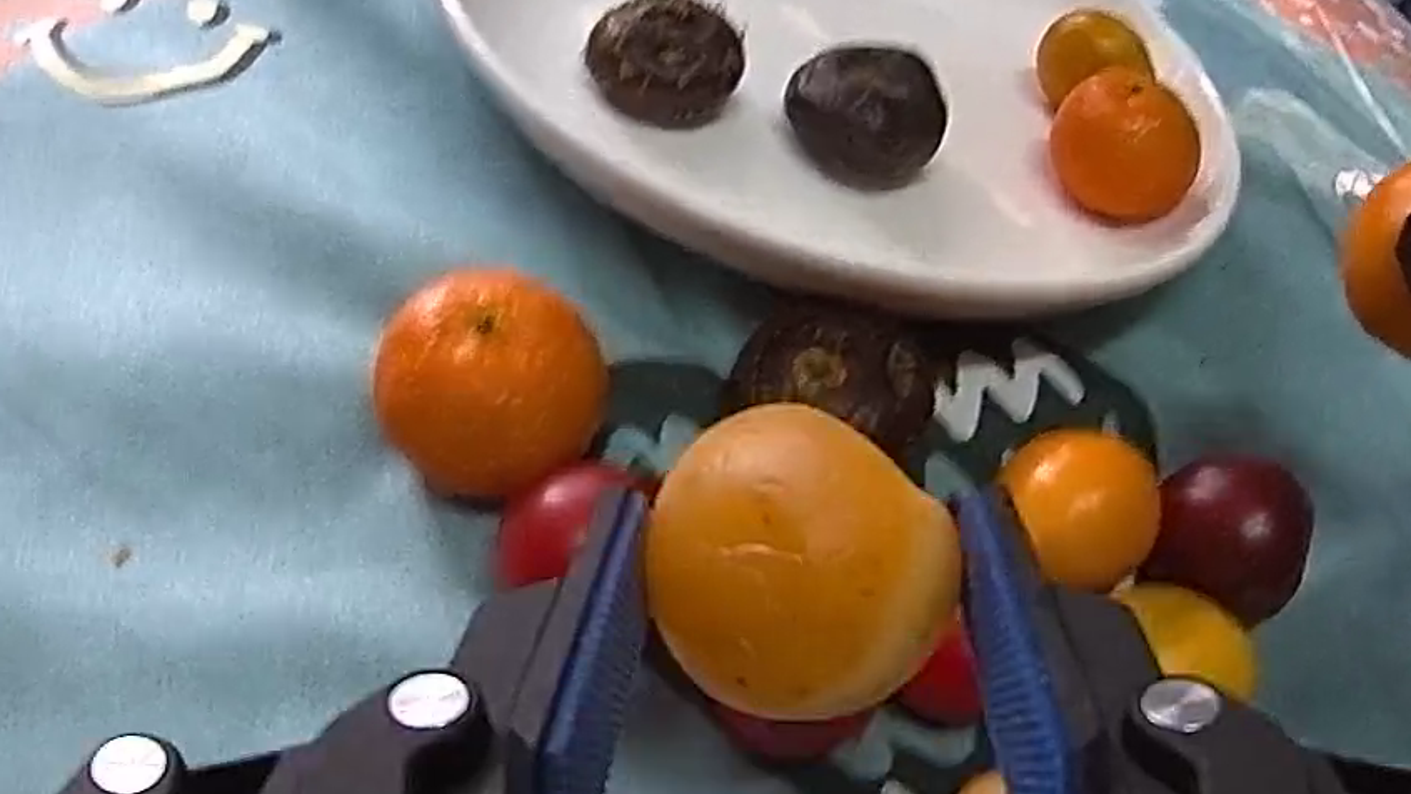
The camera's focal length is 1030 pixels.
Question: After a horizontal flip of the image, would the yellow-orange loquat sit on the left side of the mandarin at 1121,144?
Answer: no

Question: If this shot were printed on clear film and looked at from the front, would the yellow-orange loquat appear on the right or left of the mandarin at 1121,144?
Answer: left

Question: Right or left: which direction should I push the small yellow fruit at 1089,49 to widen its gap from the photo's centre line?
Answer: right

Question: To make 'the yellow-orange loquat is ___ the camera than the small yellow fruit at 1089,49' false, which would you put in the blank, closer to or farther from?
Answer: farther from

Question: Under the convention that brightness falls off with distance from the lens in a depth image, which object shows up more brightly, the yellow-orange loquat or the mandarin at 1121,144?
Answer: the yellow-orange loquat

